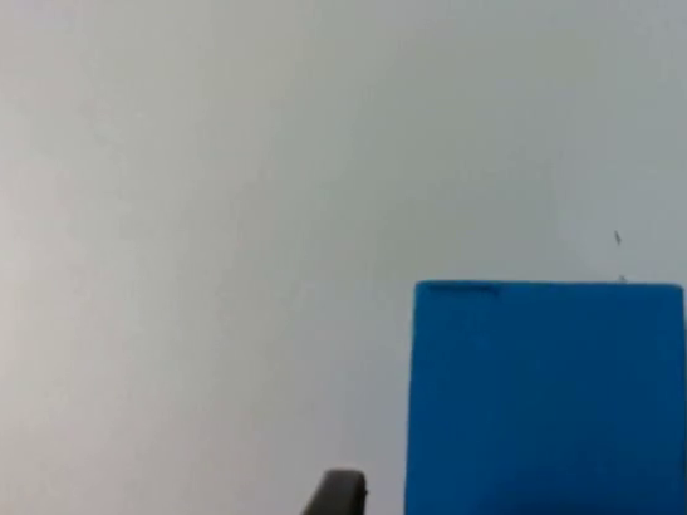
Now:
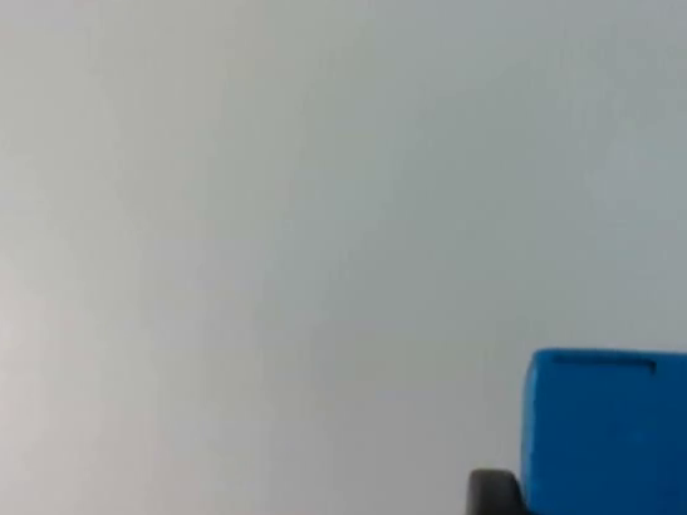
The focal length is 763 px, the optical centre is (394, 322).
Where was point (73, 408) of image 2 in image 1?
[12, 271]
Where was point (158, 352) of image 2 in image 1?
[102, 199]
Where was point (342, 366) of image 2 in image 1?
[320, 202]
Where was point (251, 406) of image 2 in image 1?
[217, 256]
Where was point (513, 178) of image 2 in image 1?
out of view
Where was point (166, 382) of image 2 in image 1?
[115, 234]
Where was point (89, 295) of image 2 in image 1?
[15, 136]
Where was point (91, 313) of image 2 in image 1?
[19, 157]
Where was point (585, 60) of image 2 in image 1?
out of view
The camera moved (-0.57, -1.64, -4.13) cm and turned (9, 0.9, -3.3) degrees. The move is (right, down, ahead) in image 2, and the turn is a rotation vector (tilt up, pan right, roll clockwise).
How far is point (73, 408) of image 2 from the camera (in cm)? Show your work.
Match in image 1: (12, 271)
Lens distortion: small
Without the rotation = (12, 271) rotated by (-9, -0.9, 3.3) degrees = (-3, 369)
Shift in x = -3 - 73 = -76 px
Pixels from centre = -3 - 394 = -397 px
Depth = (focal length × move right - pixels from centre × move ahead) / shift = (763 × (-0.57) - (-397) × (-4.13)) / (-76) = (-434.91 - 1639.61) / (-76) = -2074.52 / (-76) = 27.3 cm
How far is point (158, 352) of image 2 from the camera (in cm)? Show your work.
Match in image 1: (102, 199)
Lens distortion: small
Without the rotation = (102, 199) rotated by (-9, -0.9, 3.3) degrees = (97, 303)
Shift in x = 97 - 158 = -61 px
Pixels from centre = 97 - 394 = -297 px
Depth = (focal length × move right - pixels from centre × move ahead) / shift = (763 × (-0.57) - (-297) × (-4.13)) / (-61) = (-434.91 - 1226.61) / (-61) = -1661.52 / (-61) = 27.2 cm
